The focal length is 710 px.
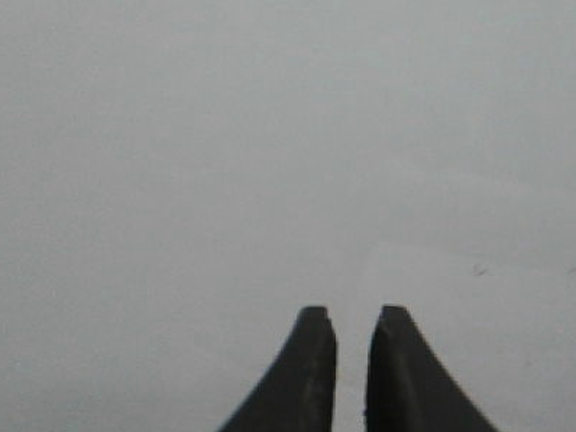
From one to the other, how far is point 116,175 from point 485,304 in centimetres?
12.6

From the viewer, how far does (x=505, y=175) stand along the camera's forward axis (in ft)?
0.734

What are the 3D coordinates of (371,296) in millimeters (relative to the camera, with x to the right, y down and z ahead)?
(27, 27, 236)

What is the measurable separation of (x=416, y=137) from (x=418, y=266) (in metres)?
0.042

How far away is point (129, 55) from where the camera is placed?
22.6 cm

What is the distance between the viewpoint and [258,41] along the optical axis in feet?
0.738

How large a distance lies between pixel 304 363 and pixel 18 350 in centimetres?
17.5

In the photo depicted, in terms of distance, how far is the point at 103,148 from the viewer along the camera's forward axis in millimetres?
227

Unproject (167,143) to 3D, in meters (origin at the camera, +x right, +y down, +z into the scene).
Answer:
(-0.037, -0.023, 0.226)

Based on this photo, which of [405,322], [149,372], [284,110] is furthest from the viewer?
[149,372]

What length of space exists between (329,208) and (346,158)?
0.017m

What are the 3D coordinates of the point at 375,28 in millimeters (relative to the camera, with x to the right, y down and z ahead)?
(28, -60, 224)

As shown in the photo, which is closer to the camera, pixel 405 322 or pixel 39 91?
pixel 405 322

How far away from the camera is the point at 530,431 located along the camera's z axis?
24.8 cm

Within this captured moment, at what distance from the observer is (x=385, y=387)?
0.091 m

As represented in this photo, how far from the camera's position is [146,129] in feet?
0.740

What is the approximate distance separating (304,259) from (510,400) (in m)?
0.087

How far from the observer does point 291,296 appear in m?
0.236

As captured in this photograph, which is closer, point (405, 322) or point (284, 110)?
point (405, 322)

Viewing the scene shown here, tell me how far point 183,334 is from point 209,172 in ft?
0.178

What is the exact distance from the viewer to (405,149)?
22.4 cm

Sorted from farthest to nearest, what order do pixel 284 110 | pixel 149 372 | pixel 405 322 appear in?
pixel 149 372
pixel 284 110
pixel 405 322

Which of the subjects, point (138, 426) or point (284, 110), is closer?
point (284, 110)
